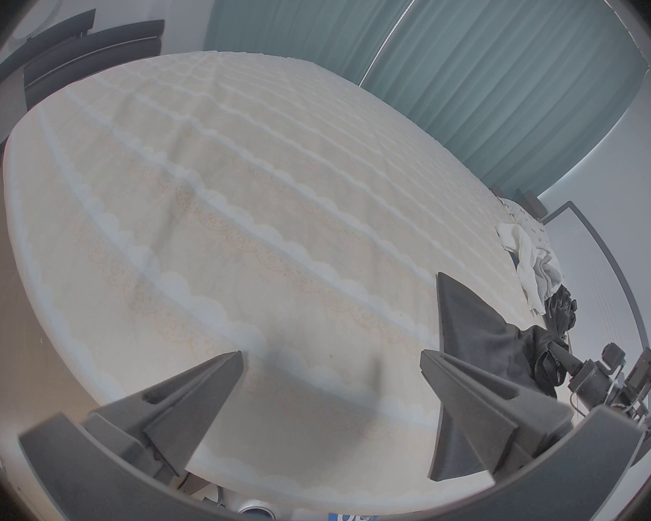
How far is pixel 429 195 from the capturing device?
0.353 metres

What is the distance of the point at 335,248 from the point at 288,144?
0.166 metres

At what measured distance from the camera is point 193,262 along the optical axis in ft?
0.378

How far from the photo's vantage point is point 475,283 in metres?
0.265

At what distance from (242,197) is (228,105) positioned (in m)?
0.210

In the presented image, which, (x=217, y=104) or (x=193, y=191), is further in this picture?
(x=217, y=104)

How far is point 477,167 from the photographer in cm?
119.3

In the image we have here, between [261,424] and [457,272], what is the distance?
0.969 ft

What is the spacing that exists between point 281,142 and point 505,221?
1.016 m

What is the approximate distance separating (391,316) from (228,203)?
171 mm

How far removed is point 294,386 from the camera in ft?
0.341

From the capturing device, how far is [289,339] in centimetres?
11.9

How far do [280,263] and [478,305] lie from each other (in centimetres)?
25.2

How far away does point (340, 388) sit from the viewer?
0.373 feet

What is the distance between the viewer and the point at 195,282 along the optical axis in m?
0.110

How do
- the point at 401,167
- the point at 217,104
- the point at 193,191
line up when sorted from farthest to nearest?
the point at 401,167
the point at 217,104
the point at 193,191

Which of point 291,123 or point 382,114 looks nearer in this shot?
point 291,123

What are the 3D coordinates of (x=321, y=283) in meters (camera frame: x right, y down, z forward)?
(-0.003, 0.018, 0.151)

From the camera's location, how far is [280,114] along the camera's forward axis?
27.4 centimetres

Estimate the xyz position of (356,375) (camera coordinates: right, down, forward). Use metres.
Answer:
(0.021, 0.080, 0.123)

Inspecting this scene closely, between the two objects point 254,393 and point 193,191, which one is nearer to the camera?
point 254,393

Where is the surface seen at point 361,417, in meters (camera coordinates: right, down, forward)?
(0.024, 0.106, 0.108)

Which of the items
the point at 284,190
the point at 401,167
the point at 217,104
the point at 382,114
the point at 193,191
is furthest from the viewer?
the point at 382,114
